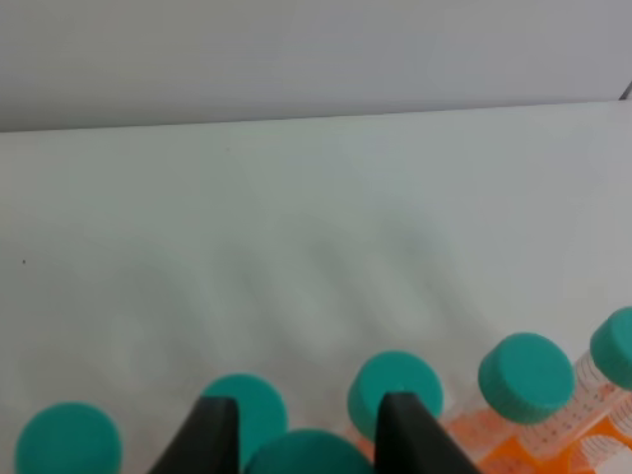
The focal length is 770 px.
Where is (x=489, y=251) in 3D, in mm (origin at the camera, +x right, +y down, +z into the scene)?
(78, 7, 351)

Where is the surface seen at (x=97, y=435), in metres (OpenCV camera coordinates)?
(-0.043, 0.039, 0.151)

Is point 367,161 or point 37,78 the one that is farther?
point 367,161

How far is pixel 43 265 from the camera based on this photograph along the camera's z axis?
29.1cm

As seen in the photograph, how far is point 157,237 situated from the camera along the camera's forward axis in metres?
0.312

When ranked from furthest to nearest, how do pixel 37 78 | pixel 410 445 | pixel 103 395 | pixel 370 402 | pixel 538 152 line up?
pixel 538 152, pixel 37 78, pixel 103 395, pixel 370 402, pixel 410 445

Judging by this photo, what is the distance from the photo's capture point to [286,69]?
34.9 centimetres

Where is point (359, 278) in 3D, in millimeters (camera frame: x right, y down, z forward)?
(18, 17, 325)

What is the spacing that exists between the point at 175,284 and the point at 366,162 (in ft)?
0.377

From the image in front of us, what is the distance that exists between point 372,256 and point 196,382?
0.097 meters

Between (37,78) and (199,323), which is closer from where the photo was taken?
(199,323)

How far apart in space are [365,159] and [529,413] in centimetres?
20.1

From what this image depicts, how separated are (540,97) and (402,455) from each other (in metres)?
0.347

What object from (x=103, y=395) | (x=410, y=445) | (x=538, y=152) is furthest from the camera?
(x=538, y=152)

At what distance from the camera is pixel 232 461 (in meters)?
0.105

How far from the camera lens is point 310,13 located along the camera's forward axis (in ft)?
1.075

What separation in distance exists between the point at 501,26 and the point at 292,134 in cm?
10.8

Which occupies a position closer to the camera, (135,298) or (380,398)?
(380,398)

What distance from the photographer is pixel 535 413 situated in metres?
0.181

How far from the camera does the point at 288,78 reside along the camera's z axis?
35.4 centimetres

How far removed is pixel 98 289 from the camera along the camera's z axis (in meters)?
0.291

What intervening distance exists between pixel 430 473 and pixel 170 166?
0.850 ft

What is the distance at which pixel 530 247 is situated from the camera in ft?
1.174
